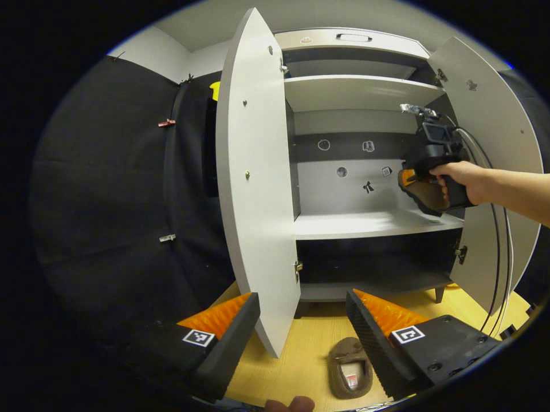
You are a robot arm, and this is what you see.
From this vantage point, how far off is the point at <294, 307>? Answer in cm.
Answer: About 36.1 centimeters.
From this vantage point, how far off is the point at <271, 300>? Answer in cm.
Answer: About 23.3 centimeters.
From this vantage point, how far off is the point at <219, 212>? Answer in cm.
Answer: About 92.3 centimeters.
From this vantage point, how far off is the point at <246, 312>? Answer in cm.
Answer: About 11.2 centimeters.
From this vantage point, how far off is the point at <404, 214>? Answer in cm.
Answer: About 46.0 centimeters.
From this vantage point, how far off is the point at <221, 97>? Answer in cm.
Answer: About 15.1 centimeters.
